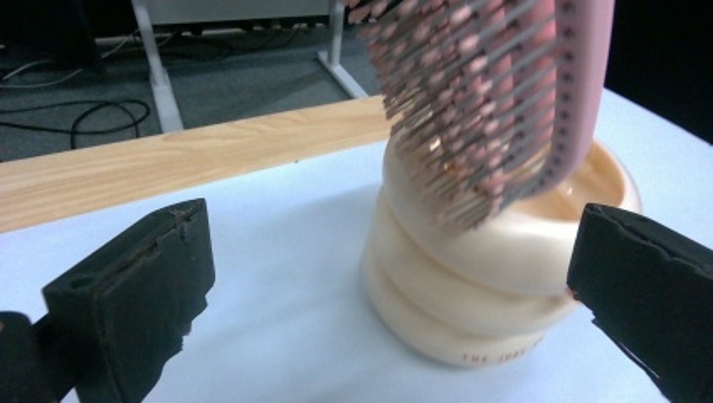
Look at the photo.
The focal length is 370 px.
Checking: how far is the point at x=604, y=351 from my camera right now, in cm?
19.6 cm
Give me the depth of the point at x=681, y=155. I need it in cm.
35.3 cm
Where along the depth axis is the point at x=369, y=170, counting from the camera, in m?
0.280 m
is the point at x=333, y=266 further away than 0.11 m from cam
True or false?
true
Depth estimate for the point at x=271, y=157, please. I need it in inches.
12.0 in
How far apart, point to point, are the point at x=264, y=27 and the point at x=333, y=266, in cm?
198.9 cm
